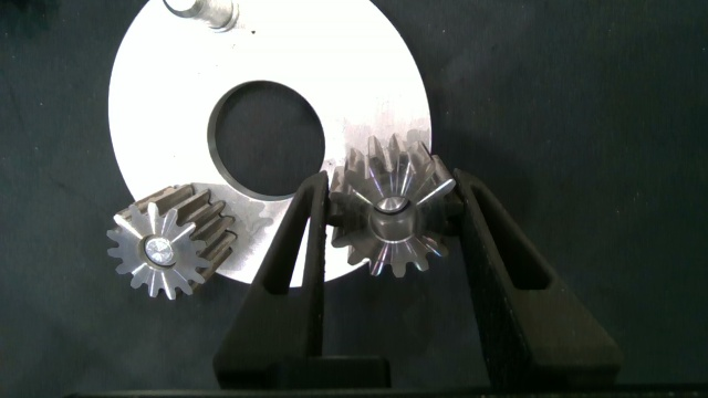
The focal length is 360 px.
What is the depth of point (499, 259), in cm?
8.3
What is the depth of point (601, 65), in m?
0.139
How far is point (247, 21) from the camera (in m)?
0.135
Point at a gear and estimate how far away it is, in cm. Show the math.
Pixel: (173, 238)
Edges: (151, 196), (195, 287)
Size in pixels = sqrt((195 - 151)^2 + (287 - 196)^2) = 101 px
Actual size ≈ 3.9 cm
Distance = focal length * actual size / size in pixels = 360 * 3.9 / 101 = 13.9 cm
